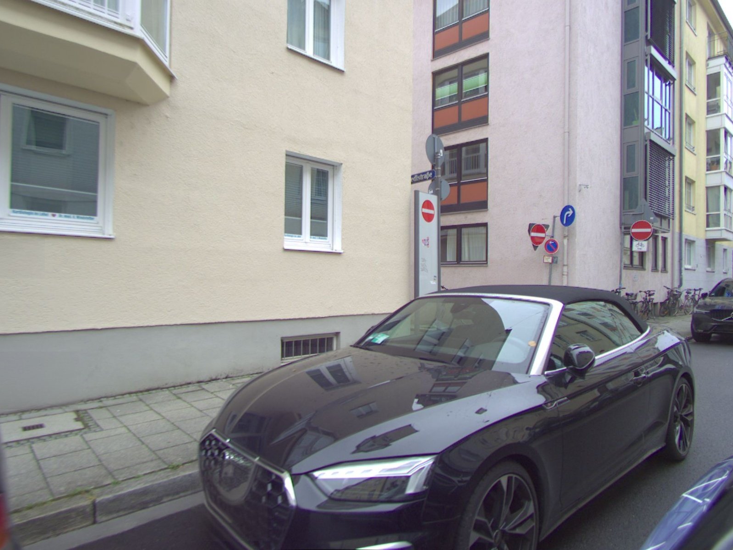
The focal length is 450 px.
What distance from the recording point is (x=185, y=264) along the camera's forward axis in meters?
5.36

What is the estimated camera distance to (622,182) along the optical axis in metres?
15.4

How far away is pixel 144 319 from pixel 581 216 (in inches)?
469

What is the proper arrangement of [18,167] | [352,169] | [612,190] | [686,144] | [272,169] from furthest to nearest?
[686,144], [612,190], [352,169], [272,169], [18,167]

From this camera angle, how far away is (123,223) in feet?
15.9

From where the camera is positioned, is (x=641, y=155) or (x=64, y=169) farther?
(x=641, y=155)

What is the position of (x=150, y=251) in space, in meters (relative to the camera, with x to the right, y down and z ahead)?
(-2.49, -0.26, 5.07)

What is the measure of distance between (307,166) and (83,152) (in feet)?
10.1

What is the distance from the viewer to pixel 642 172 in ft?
49.4

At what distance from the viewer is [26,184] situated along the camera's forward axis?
4353mm

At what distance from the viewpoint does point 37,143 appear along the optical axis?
4448 millimetres

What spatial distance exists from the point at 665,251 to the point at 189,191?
63.3ft

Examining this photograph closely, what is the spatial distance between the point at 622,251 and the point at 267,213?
13.3 m

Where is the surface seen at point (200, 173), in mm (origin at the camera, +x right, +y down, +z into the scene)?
(-2054, -1211, 5469)

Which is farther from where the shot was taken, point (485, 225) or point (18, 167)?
point (485, 225)

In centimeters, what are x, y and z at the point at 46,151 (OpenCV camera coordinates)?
(-334, -124, 449)

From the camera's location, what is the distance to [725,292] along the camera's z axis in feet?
45.7

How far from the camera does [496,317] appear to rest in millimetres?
4154

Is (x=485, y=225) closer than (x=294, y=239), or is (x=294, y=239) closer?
(x=294, y=239)

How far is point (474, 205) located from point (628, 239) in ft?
19.8

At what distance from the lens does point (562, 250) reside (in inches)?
527

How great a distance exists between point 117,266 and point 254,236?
5.86 ft

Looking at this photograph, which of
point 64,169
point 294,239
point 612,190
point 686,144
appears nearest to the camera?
point 64,169
